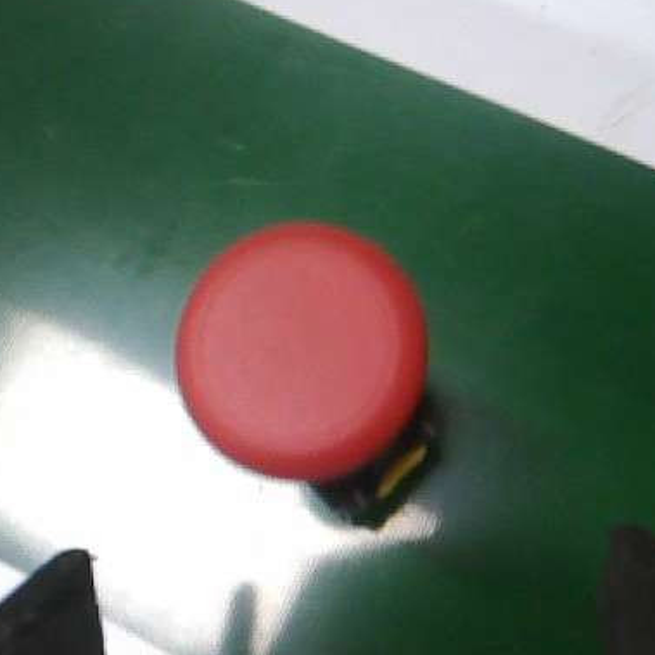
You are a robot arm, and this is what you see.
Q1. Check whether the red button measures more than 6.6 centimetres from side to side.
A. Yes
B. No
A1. B

